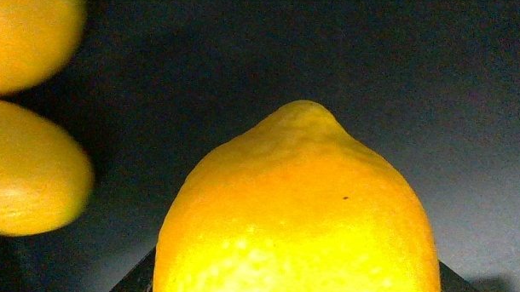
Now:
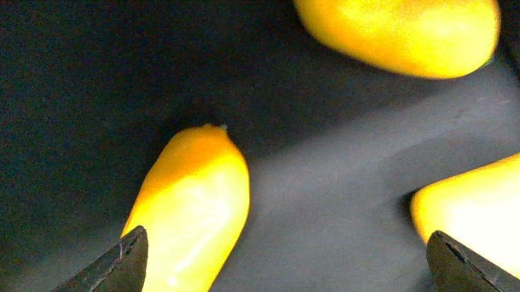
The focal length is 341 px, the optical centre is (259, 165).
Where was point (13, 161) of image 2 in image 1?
out of view
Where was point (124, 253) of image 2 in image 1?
on the gripper
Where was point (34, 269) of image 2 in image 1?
out of view
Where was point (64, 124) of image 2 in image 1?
out of view
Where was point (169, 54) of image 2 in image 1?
out of view
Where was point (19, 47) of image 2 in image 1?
out of view
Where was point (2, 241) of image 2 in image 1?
out of view
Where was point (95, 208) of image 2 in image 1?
out of view
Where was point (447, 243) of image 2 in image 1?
on the gripper
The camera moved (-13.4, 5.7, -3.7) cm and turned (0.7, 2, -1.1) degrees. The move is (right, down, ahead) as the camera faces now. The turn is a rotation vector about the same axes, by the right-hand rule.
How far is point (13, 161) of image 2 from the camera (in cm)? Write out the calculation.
In image 1: out of view, so can't triangulate
Depth by eye ≈ 21.5 cm
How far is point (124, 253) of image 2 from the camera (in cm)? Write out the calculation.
In image 1: it moves with the camera, so can't triangulate
Depth by eye ≈ 8.4 cm
